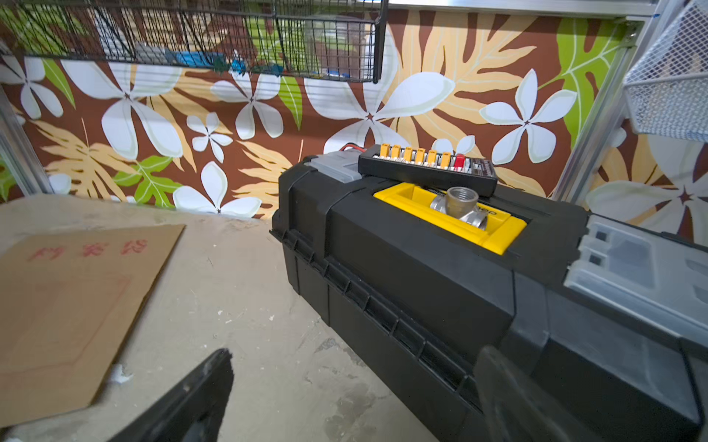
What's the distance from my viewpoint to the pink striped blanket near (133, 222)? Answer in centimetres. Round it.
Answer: No pink striped blanket in view, so I can't say.
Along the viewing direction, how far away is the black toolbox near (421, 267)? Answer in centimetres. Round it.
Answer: 18 cm
